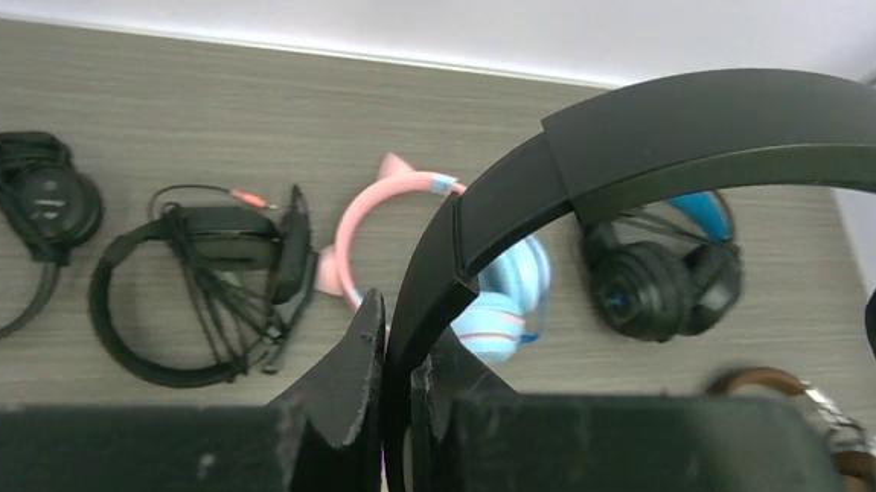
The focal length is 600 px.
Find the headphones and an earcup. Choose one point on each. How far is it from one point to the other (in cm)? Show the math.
Headphones: at (515, 281), depth: about 54.8 cm
Earcup: at (640, 284), depth: about 56.6 cm
Gap across the image: about 12.2 cm
Depth gap = 56.6 - 54.8 = 1.8 cm
Total distance = sqrt(gap across the image^2 + depth gap^2) = sqrt(12.2^2 + 1.8^2) = 12.3 cm
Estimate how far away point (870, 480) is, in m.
0.563
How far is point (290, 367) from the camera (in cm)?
53.3
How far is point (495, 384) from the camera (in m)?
0.093
